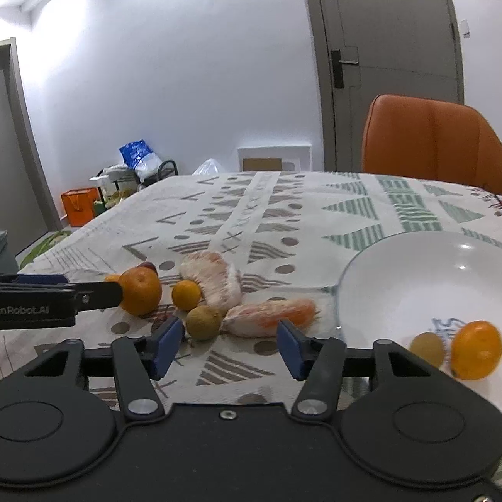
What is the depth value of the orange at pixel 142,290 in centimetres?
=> 22.8
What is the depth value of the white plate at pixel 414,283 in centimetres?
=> 20.4
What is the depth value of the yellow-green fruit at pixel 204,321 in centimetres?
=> 20.0
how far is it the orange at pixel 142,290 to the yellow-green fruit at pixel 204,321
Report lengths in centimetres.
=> 6.3
